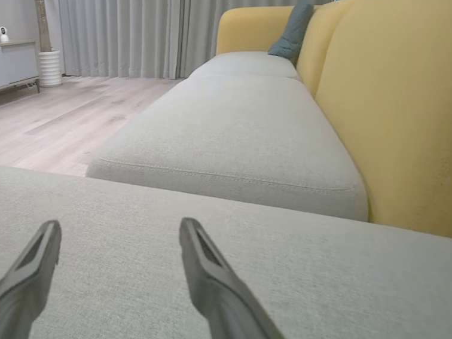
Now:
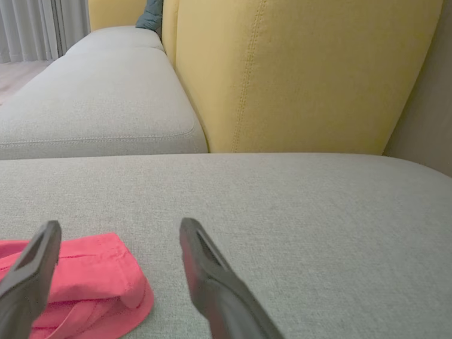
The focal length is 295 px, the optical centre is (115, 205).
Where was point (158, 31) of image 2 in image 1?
[294, 61]
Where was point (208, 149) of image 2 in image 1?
[371, 212]
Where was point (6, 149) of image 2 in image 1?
[132, 170]
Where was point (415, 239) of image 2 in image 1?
out of view
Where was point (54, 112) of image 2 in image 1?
[187, 139]
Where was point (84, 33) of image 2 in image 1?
[207, 55]
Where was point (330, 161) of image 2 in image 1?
out of view
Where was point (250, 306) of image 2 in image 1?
on the gripper
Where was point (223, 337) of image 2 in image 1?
on the gripper
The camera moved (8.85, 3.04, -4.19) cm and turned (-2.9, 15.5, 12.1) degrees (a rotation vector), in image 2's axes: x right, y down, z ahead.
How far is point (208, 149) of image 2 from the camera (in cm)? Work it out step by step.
Match in image 1: (371, 212)
Lens distortion: too large to triangulate
Depth: about 66.9 cm
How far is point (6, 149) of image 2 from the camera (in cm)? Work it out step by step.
Match in image 1: (132, 170)
Lens distortion: small
With the camera's turn undone = (132, 170) rotated by (2.9, -15.5, -12.1) degrees = (42, 159)
Disparity in x = 42 - 6 = 36 px
Pixels from centre = 42 - 115 = -73 px
Depth = (focal length * move right - pixels from centre * move ahead) / disparity = (295 * 8.85 - (-73) * (-4.19)) / 36 = (2610.75 - 305.87) / 36 = 2304.88 / 36 = 64.0 cm
